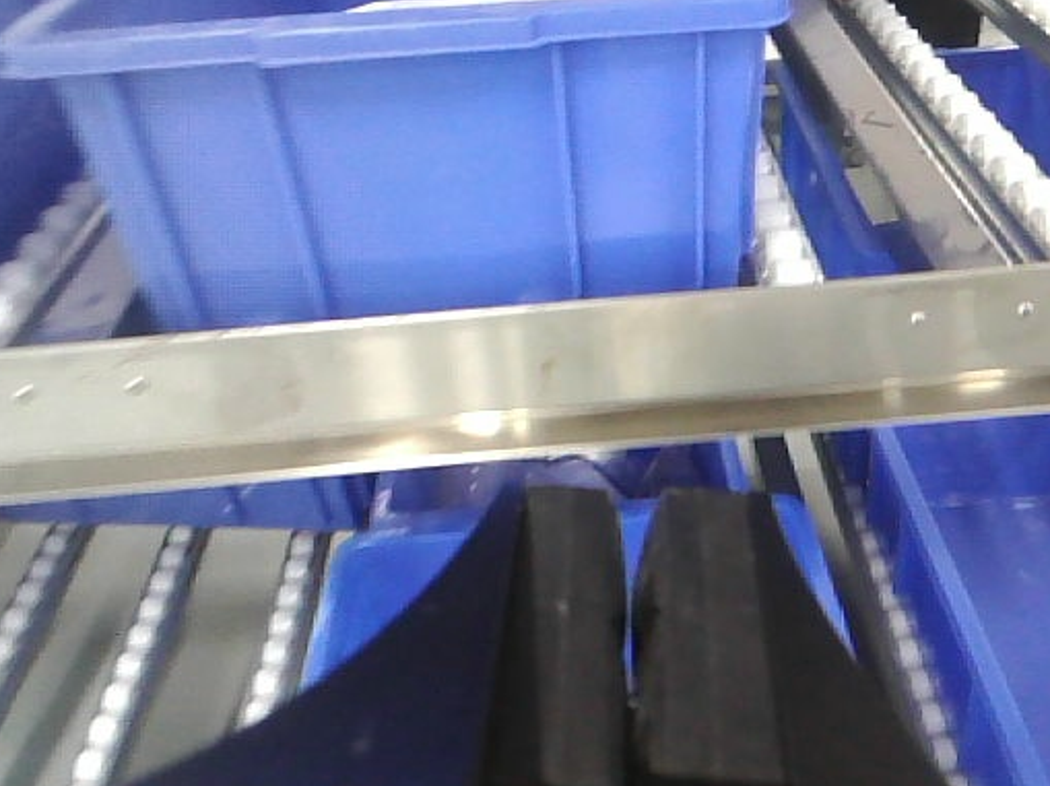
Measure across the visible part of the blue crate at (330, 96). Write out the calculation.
Actual span ~ 31.8 cm
Edges: (73, 115), (762, 66)
Span in the image = sqrt((762 - 73)**2 + (115 - 66)**2) = 691 px
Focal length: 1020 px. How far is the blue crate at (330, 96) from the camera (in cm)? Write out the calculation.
Distance = focal length * actual span / span in the image = 1020 * 31.8 / 691 = 46.9 cm
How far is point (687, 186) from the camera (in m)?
0.513
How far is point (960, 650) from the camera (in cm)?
83.4
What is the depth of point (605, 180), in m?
0.510
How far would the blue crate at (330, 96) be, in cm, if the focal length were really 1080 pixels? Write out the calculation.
Distance = focal length * actual span / span in the image = 1080 * 31.8 / 691 = 49.7 cm
